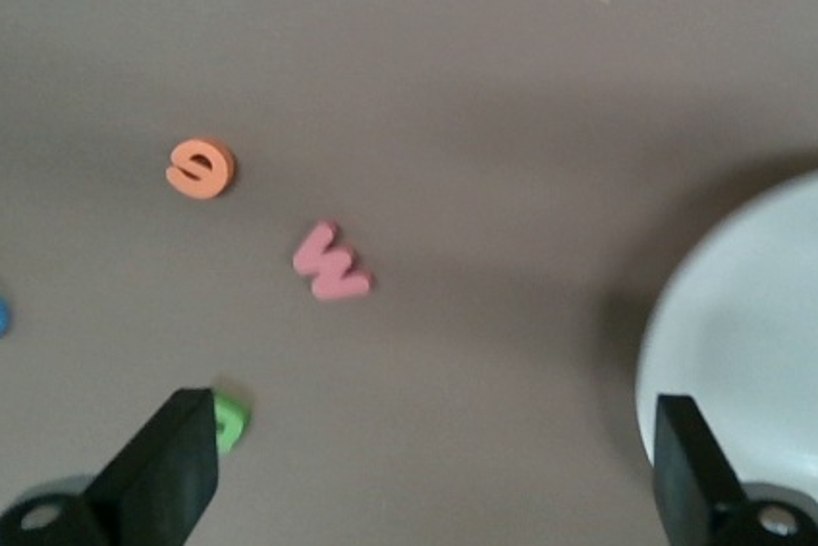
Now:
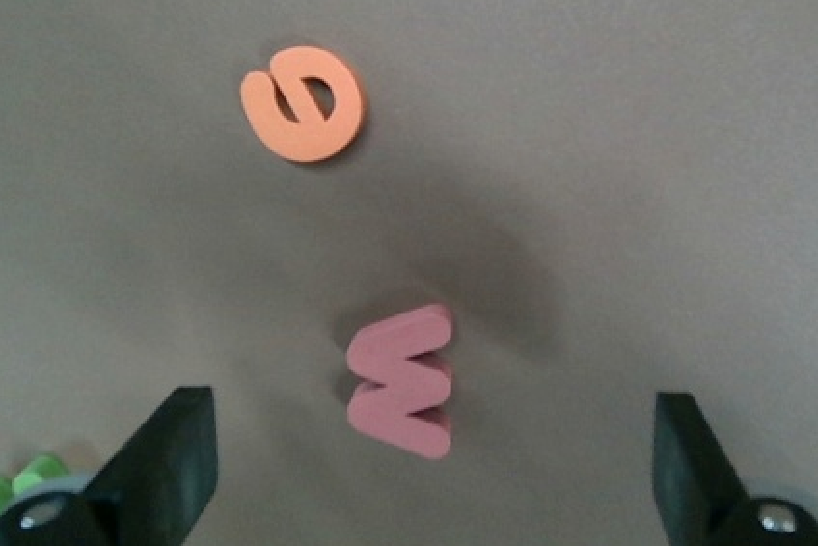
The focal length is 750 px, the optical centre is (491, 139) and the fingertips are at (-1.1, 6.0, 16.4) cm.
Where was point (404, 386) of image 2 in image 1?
[330, 267]
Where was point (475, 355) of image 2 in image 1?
[357, 233]
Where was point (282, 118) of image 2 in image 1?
[191, 180]
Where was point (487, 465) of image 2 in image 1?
[405, 282]
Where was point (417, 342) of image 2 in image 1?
[321, 243]
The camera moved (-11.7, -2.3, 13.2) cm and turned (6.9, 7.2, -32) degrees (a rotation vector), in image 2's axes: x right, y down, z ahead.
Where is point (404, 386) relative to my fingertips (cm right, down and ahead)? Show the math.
Same point in image 1: (330, 267)
Lens distortion: small
Corrected for the turn = (330, 267) rotated by (-6.9, -7.2, 32) degrees = (156, 225)
Disparity in x = 156 − 404 = -248 px
Pixels from centre = 156 − 491 = -335 px
Depth = (focal length × move right − pixels from centre × move ahead) / disparity = (750 × (-11.7) − (-335) × 13.2) / (-248) = (-8775 − (-4422)) / (-248) = -4353 / (-248) = 17.6 cm
Right of the camera = (x − centre x) × depth / focal length = (404 − 491) × 17.6 / 750 = -2.0 cm
Down from the camera = (y − centre y) × depth / focal length = (386 − 139) × 17.6 / 750 = 5.8 cm
Offset = (right, down, depth) − fingertips = (-2.0, 5.8, 17.6) − (-1.1, 6.0, 16.4) = (-0.9, -0.2, 1.2) cm
Would the fingertips close on that exact spot? maybe
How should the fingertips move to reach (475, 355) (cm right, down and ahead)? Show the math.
Same point in image 1: (357, 233)
Lens distortion: small
Corrected for the turn = (357, 233) rotated by (-6.9, -7.2, 32) degrees = (202, 210)
Disparity in x = 202 − 475 = -273 px
Pixels from centre = 202 − 491 = -289 px
Depth = (focal length × move right − pixels from centre × move ahead) / disparity = (750 × (-11.7) − (-289) × 13.2) / (-273) = (-8775 − (-3814.8)) / (-273) = -4960.2 / (-273) = 18.2 cm
Right of the camera = (x − centre x) × depth / focal length = (475 − 491) × 18.2 / 750 = -0.4 cm
Down from the camera = (y − centre y) × depth / focal length = (355 − 139) × 18.2 / 750 = 5.2 cm
Offset = (right, down, depth) − fingertips = (-0.4, 5.2, 18.2) − (-1.1, 6.0, 16.4) = (0.7, -0.8, 1.8) cm
Would the fingertips close on that exact spot? no
